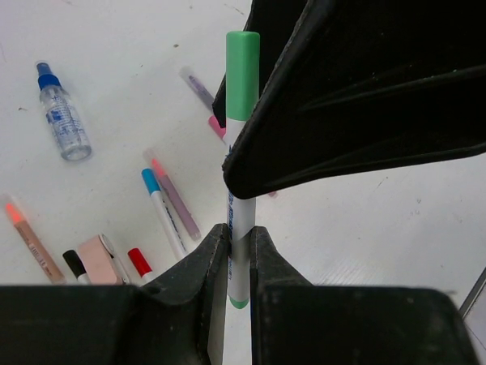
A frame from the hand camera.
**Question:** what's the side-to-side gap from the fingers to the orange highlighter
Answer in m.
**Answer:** Left 0.209 m

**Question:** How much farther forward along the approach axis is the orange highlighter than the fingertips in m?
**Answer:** 0.073 m

